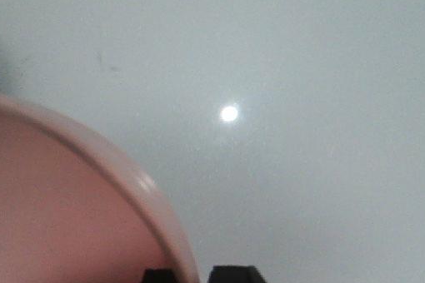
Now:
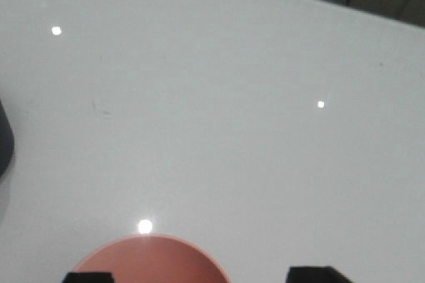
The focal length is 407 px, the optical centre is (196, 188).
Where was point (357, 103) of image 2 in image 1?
out of view
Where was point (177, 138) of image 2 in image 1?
[194, 89]
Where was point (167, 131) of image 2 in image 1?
[182, 77]
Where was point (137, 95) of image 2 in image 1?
[144, 19]
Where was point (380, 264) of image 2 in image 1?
out of view
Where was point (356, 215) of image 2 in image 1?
out of view
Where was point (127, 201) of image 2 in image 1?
hidden
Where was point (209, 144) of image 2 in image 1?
[239, 96]
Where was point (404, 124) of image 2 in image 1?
out of view
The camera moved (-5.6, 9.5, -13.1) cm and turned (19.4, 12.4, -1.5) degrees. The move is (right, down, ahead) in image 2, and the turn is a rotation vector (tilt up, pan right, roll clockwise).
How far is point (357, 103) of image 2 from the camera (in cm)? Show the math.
In image 1: out of view, so can't triangulate
Depth by eye ≈ 55.5 cm
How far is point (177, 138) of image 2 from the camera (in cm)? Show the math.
In image 1: (194, 89)
Lens distortion: small
With the camera's turn undone = (194, 89) rotated by (-19.4, -12.4, 1.5) degrees = (106, 227)
Disparity in y = 227 − 138 = 89 px
Pixels from centre = 227 − 188 = 39 px
Depth = (focal length × move down − pixels from centre × move ahead) / disparity = (407 × 9.5 − 39 × (-13.1)) / 89 = (3866.5 − (-510.9)) / 89 = 4377.4 / 89 = 49.2 cm
